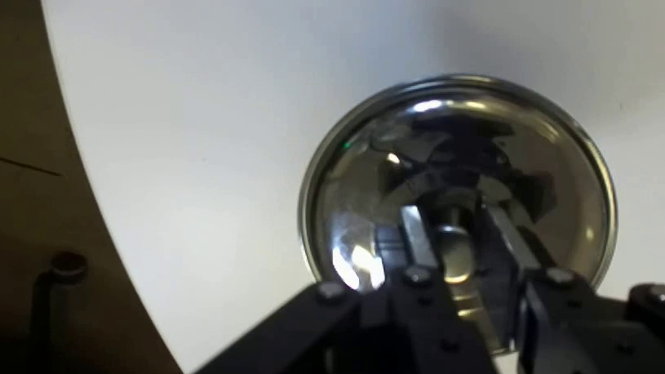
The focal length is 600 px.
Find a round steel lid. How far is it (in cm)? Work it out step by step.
Location: (454, 135)
Endpoints: (302, 185), (609, 179)
Size in the image = sqrt((609 - 302)^2 + (185 - 179)^2) = 307 px
True size: about 9.4 cm
Distance from the camera = focal length * true size / size in the image = 600 * 9.4 / 307 = 18.4 cm
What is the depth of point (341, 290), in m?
0.121
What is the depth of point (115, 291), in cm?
131.7
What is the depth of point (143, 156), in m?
0.263
